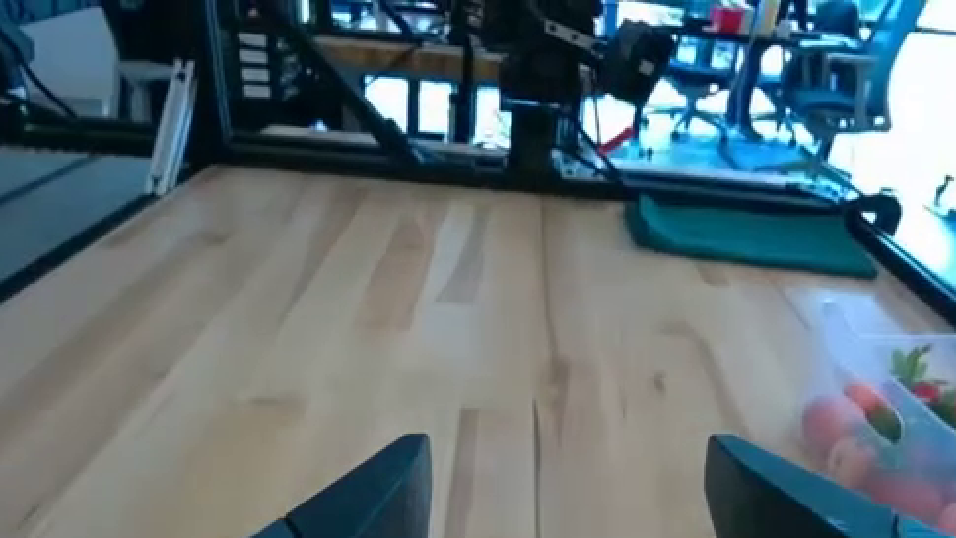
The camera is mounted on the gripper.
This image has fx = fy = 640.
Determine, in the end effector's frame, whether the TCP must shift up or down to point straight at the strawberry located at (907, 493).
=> Down.
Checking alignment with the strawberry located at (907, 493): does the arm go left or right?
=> Right.
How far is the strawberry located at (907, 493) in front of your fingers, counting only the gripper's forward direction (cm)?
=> ~17 cm.
